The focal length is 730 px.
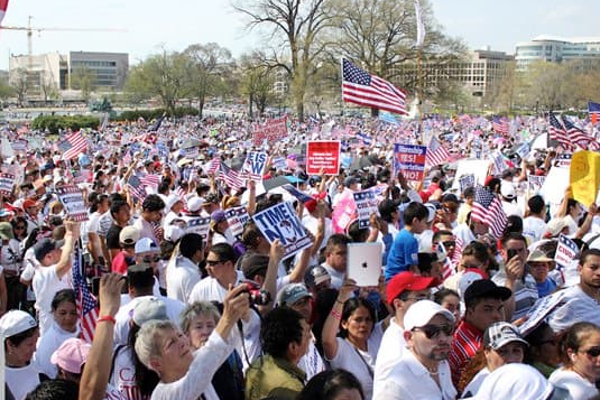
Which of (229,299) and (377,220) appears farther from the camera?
(377,220)

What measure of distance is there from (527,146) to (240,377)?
17147 mm

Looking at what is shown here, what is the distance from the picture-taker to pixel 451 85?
62.5m

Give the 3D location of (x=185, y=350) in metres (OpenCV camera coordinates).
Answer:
(-0.59, 0.77, 3.72)

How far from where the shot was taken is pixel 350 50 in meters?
60.0

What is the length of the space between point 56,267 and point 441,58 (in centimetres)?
5715

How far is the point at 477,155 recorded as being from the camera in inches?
989

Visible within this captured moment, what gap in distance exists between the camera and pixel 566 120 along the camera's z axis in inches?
720

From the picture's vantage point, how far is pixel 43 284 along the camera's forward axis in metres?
6.39

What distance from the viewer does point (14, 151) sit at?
24764 millimetres

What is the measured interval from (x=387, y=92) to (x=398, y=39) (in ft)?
154

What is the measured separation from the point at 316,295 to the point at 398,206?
4.90 metres

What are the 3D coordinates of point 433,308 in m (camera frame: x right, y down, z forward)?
(0.73, 0.60, 3.98)

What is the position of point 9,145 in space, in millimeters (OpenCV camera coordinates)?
(-8728, -1651, 21873)

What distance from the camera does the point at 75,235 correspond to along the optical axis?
6426 millimetres

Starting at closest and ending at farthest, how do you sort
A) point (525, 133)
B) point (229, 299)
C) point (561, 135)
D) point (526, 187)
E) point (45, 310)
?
point (229, 299) < point (45, 310) < point (526, 187) < point (561, 135) < point (525, 133)

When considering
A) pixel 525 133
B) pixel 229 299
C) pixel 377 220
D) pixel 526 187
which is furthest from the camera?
pixel 525 133

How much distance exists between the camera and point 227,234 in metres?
8.82

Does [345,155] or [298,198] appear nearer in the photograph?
[298,198]

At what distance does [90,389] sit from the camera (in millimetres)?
3294

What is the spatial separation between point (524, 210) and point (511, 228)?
2.55 metres

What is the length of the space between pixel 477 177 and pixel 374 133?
25373mm

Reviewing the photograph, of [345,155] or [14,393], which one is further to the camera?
[345,155]
